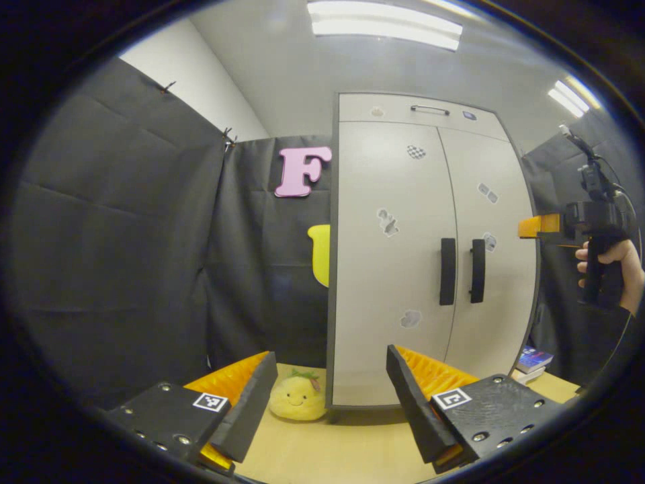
From where this photo was taken, how far away is the metal handle at (x=429, y=108)?
426 millimetres
Depth comparison between the grey double-door shoe cabinet at (x=431, y=202) and the spot at (x=214, y=310): which is farther?
the spot at (x=214, y=310)
Is the spot at (x=256, y=122) at a shallower depth than the yellow plush toy at (x=298, y=398)? True or false?
false
For this image, determine the depth of the spot at (x=384, y=294).
400 millimetres
which is deeper the spot at (x=475, y=246) or the spot at (x=443, y=153)
the spot at (x=443, y=153)
Camera-to-spot at (x=507, y=251) range?
349 millimetres
